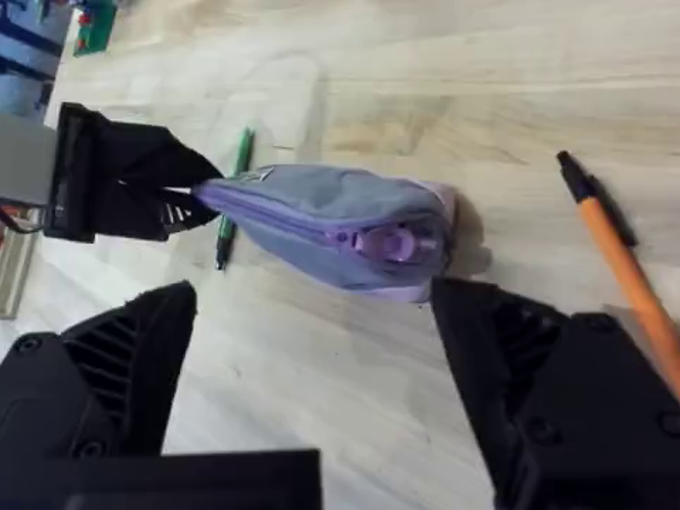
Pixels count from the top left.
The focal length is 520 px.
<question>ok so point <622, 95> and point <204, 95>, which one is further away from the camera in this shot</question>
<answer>Point <204, 95> is farther.</answer>
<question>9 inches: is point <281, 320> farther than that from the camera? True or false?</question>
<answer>True</answer>
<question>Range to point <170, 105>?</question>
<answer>25.9 inches from the camera.</answer>
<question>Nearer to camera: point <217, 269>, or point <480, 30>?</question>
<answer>Point <480, 30> is nearer.</answer>
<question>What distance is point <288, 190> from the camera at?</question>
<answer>Its depth is about 13.3 inches.</answer>
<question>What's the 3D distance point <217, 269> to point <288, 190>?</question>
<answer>They're about 8.1 inches apart.</answer>
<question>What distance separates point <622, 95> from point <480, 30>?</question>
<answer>Approximately 4.4 inches.</answer>
